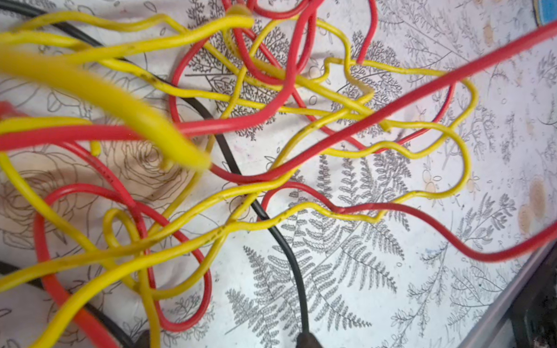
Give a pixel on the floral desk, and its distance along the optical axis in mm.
x=421, y=311, 222mm
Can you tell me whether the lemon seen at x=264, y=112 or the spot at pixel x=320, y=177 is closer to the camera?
not in view
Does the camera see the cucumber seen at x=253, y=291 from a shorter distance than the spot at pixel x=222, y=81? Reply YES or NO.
not in this picture
